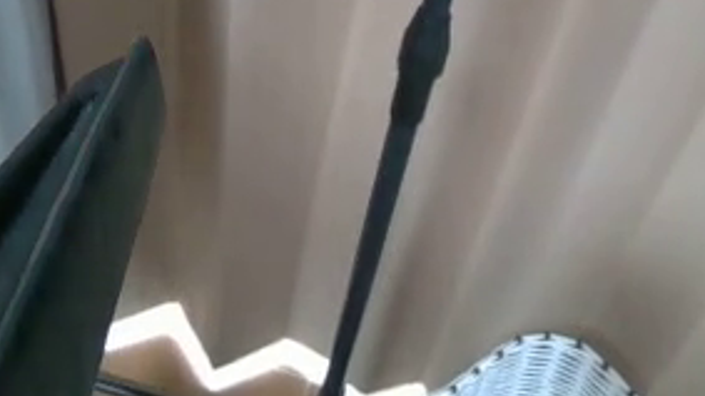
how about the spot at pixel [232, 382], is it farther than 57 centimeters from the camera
Yes

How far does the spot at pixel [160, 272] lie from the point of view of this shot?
About 121 centimeters

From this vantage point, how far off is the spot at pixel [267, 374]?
About 122 centimeters

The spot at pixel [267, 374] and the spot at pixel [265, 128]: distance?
About 42 centimeters

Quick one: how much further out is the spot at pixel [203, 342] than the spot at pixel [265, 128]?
About 27 centimeters

